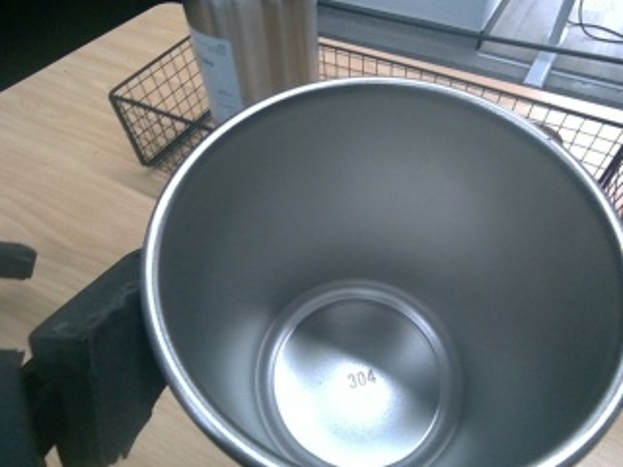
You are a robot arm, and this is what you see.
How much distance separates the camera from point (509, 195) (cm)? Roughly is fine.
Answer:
9 cm.
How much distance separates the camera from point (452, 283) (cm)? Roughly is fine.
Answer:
10 cm.
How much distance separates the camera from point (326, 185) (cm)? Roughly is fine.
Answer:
10 cm.
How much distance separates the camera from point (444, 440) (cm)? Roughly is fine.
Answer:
9 cm.
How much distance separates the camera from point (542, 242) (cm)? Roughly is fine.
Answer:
8 cm.
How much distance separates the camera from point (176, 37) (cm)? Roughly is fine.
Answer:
56 cm.
